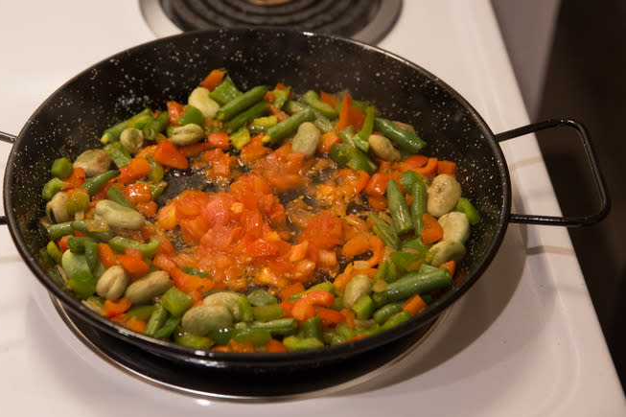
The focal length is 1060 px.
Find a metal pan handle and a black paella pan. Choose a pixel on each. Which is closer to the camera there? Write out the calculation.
Metal pan handle: at (591, 169), depth ≈ 64.9 cm
Black paella pan: at (254, 67), depth ≈ 74.4 cm
Comparison: 64.9 < 74.4
Answer: metal pan handle
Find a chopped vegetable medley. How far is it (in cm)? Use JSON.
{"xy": [257, 220], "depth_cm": 65.6}
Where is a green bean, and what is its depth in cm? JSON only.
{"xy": [418, 284], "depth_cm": 60.3}
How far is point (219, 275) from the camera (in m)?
0.636
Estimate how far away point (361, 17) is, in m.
0.791
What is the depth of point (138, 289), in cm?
60.7
